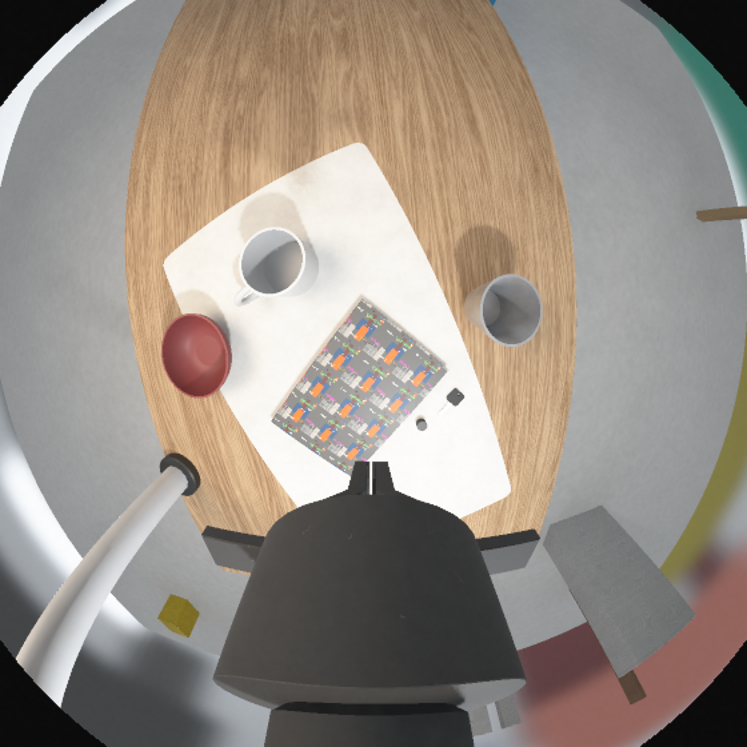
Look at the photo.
Question: Operator here: in the gripper camera, should I jog up or down to aim at the point at column 434, row 258? Reply in plain English.
Answer: Up, toward the point at column 434, row 258.

Question: Operator here: in the gripper camera, should I jog up or down to aim at the mug located at column 275, row 266? Reply in plain English.
Answer: Up, toward the mug located at column 275, row 266.

Question: Operator here: in the gripper camera, should I jog up or down to aim at the bowl located at column 196, row 355? Reply in plain English.
Answer: Up, toward the bowl located at column 196, row 355.

Question: Operator here: in the gripper camera, should I jog up or down to aim at the cup located at column 506, row 310? Reply in plain English.
Answer: Up, toward the cup located at column 506, row 310.

Question: side-to-side offset of the cup located at column 506, row 310 from fingertips
Report lengths in mm. A rough figure will do. Reply in plain English.
Answer: It comes to 185 millimeters to the right.

Question: Could you tell me how far to the left or right the mug located at column 275, row 266 is from the fingers, in mm? A rough figure will do. Reply in plain English.
Answer: 132 millimeters to the left.

